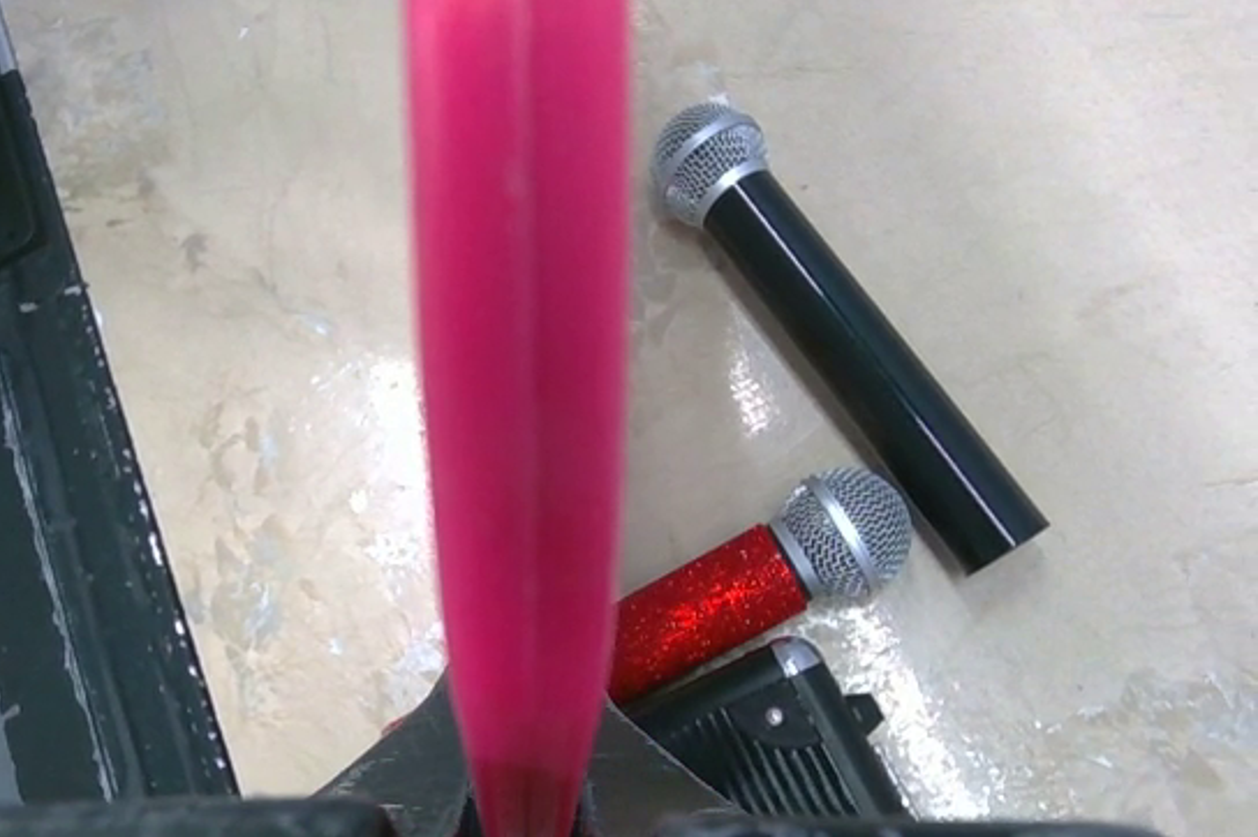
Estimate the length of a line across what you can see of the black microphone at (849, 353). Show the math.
True span ≈ 22.3 cm
Edge pixels: (676, 115), (997, 556)
Span in pixels = √((997 - 676)² + (556 - 115)²) = 545 px
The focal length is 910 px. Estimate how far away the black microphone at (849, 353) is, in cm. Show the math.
Distance = focal length · true span / span in pixels = 910 · 22.3 / 545 = 37.2 cm
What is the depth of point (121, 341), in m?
0.499
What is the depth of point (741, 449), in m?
0.397
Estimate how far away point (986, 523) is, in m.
0.336
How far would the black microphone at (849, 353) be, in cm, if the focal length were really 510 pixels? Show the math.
Distance = focal length · true span / span in pixels = 510 · 22.3 / 545 = 20.9 cm
